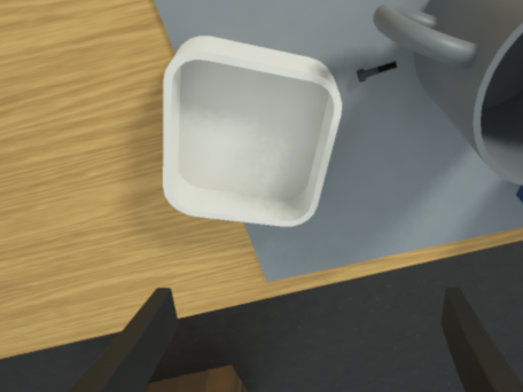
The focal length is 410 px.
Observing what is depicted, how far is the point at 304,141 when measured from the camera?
0.258 metres

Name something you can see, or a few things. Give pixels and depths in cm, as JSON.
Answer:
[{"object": "bolt", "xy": [375, 70], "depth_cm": 23.0}, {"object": "tray", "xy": [247, 132], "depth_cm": 25.6}]

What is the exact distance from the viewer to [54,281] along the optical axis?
33.3cm

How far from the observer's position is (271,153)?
0.263m

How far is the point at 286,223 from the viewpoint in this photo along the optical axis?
0.857 ft

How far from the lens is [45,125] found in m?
0.264

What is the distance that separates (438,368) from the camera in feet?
6.480

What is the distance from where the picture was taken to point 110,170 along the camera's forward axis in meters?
0.279

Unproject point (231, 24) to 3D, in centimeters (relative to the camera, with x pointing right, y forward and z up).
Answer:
(-1.3, 22.6, 8.8)

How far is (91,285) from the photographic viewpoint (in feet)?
1.102
